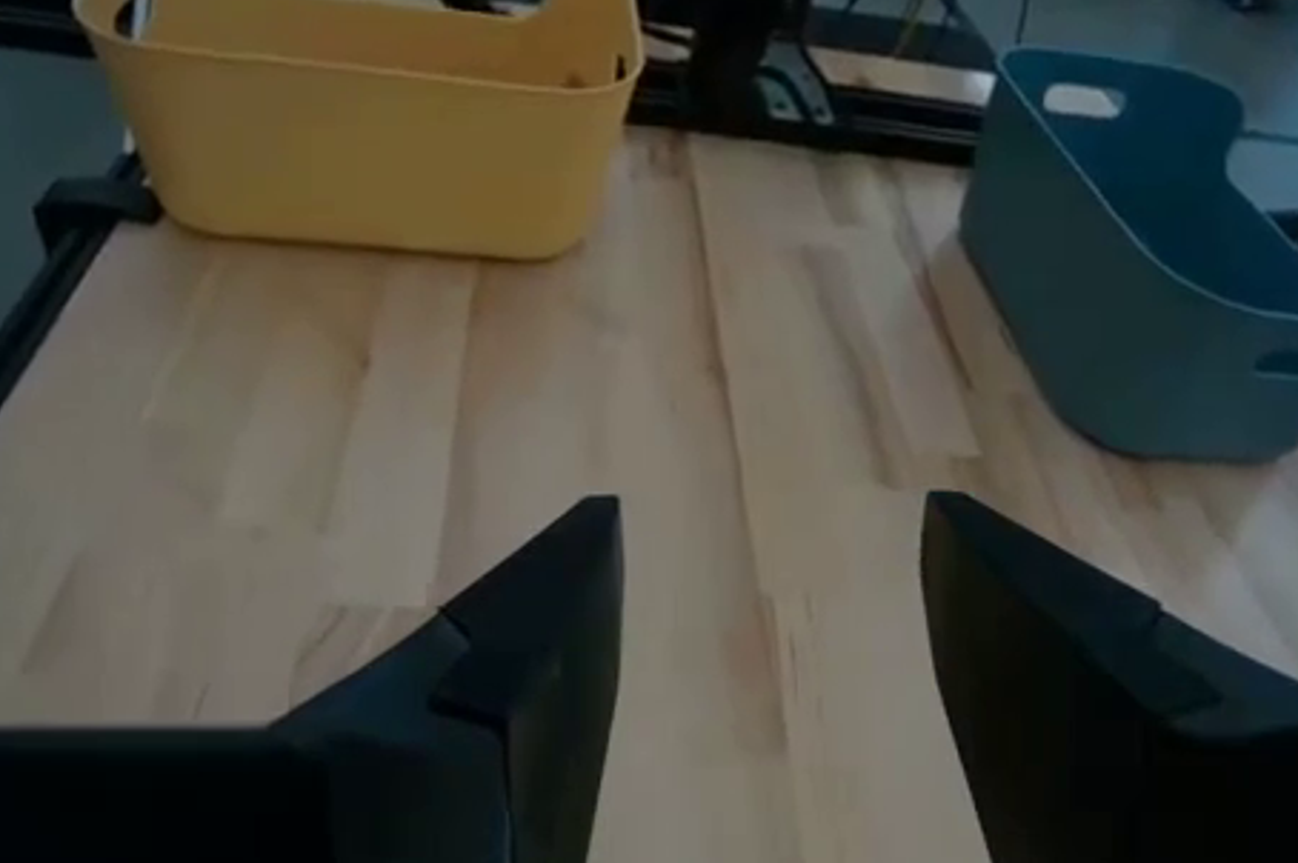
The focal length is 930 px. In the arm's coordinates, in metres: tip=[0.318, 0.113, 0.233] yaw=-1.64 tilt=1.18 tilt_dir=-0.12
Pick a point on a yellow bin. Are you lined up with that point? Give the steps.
Yellow bin: at (347, 121)
Going straight down, the gripper lands: below the image
Gap right in the image ≈ -0.148 m
Gap up in the image ≈ 0.347 m
Image right, in the arm's axes = (cos(yaw), sin(yaw)) = (cos(-1.64), sin(-1.64)) = (-0.069, -0.998)
Image up, in the arm's axes = (-sin(yaw), cos(yaw)) = (0.998, -0.069)
Move = gap right · image right + gap up · image up = -0.148 · (-0.069, -0.998) + 0.347 · (0.998, -0.069) = (0.357, 0.124) m
Goal = tip + move = (0.318, 0.113) + (0.357, 0.124) = (0.675, 0.237) m
Distance to move = √(0.357² + 0.124²) = 0.378 m
Lined up (within 0.02 m)? 0.378 ≥ 0.02, so no
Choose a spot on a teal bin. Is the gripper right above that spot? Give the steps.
Teal bin: at (1199, 350)
Going straight down, the gripper lands: below the image
Gap right in the image ≈ 0.270 m
Gap up in the image ≈ 0.265 m
Image right, in the arm's axes = (cos(yaw), sin(yaw)) = (cos(-1.64), sin(-1.64)) = (-0.069, -0.998)
Image up, in the arm's axes = (-sin(yaw), cos(yaw)) = (0.998, -0.069)
Move = gap right · image right + gap up · image up = 0.270 · (-0.069, -0.998) + 0.265 · (0.998, -0.069) = (0.246, -0.288) m
Goal = tip + move = (0.318, 0.113) + (0.246, -0.288) = (0.564, -0.175) m
Distance to move = √(0.246² + (-0.288)²) = 0.379 m
Lined up (within 0.02 m)? 0.379 ≥ 0.02, so no
